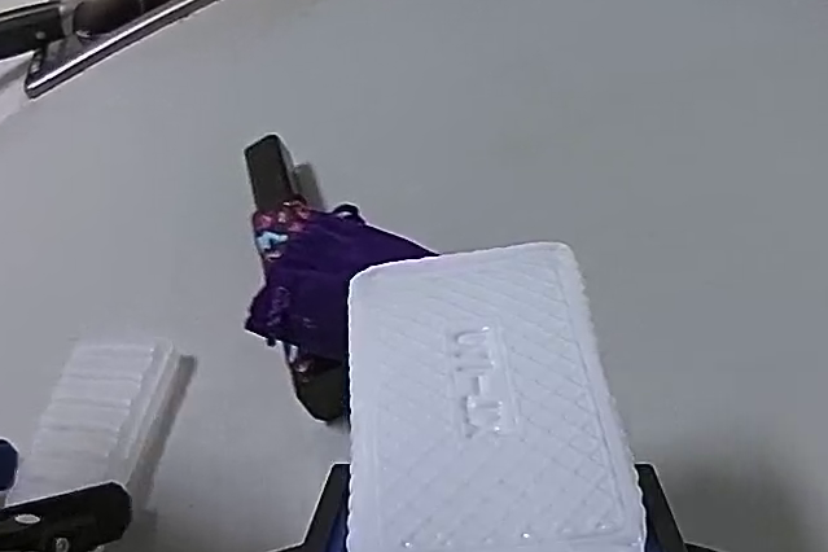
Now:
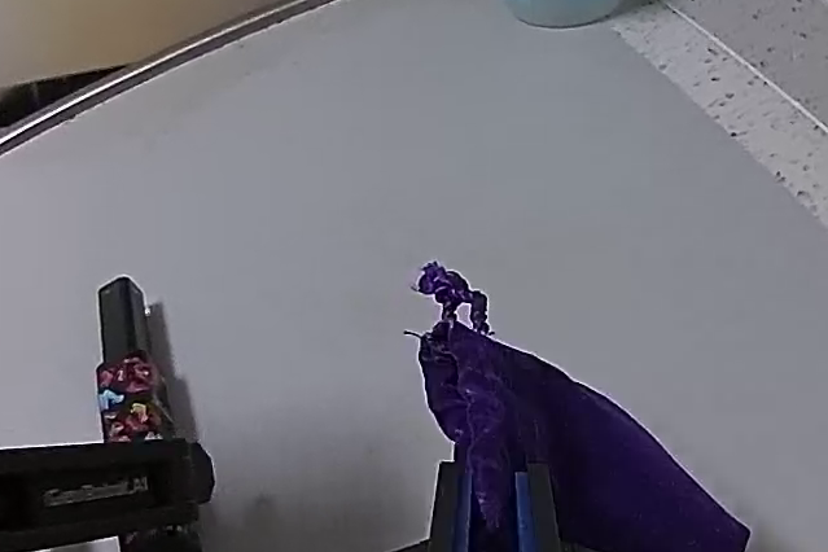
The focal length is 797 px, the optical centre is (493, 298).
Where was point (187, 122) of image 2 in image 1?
[313, 10]
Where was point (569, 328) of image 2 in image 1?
[733, 166]
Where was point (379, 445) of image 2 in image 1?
hidden
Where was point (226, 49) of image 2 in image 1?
out of view
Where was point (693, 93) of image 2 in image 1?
out of view
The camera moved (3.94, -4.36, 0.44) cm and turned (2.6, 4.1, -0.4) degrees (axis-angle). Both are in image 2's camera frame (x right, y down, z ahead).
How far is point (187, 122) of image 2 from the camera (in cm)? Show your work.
Same point in image 1: (313, 10)
Lens distortion: too large to triangulate
Depth by eye: about 39.8 cm
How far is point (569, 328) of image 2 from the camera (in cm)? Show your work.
Same point in image 1: (733, 166)
Lens distortion: too large to triangulate
Depth by eye: about 27.1 cm
